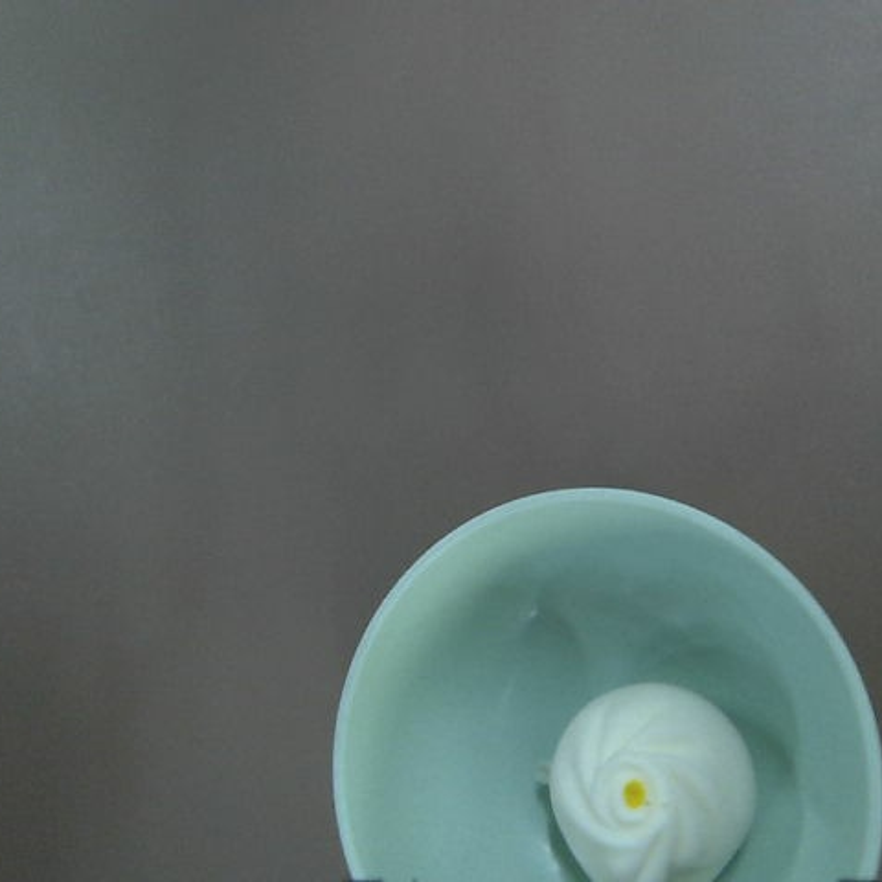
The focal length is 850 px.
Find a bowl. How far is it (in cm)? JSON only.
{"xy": [570, 596], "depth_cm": 25.5}
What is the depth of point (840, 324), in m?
0.264
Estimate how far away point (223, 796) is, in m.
0.286
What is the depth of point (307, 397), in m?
0.308
